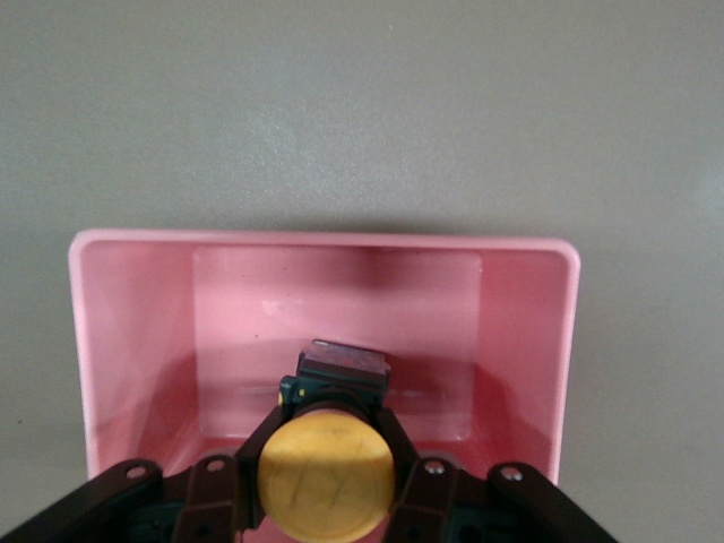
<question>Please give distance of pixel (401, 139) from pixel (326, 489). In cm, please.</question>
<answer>13.5cm</answer>
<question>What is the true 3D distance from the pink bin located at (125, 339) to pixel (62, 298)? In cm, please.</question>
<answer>7.6cm</answer>
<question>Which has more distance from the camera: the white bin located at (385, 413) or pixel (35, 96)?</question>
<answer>The camera can't see the white bin from here.</answer>
